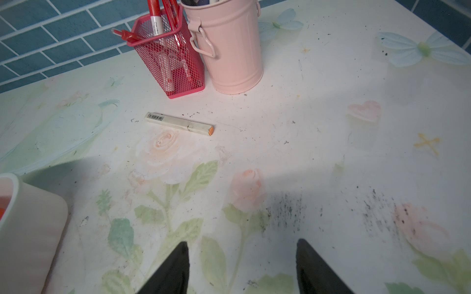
Operator: Mirror this picture across its vertical midline: is the barcode now right or left of centre?
Robot: right
Operator: Suppose someone pokes the barcode so it slides right in the picture; does it go toward the centre or away from the centre of the frame?
Robot: toward the centre
